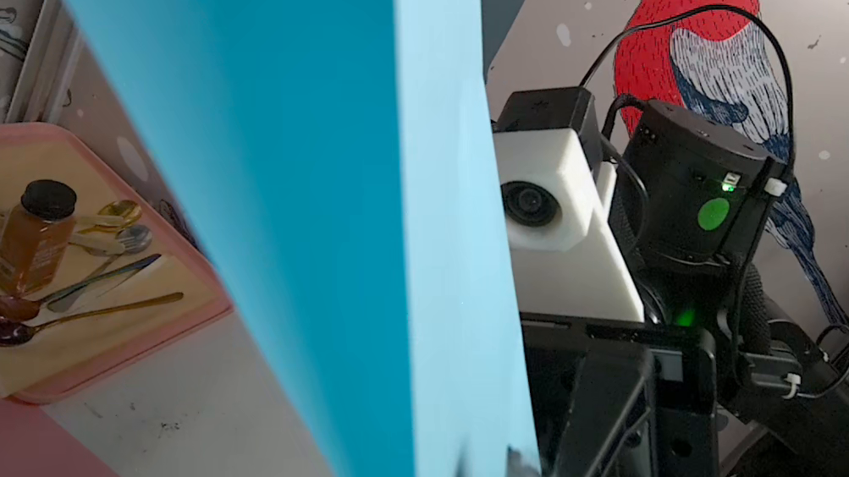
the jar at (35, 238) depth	54.4 centimeters
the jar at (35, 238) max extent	11.1 centimeters
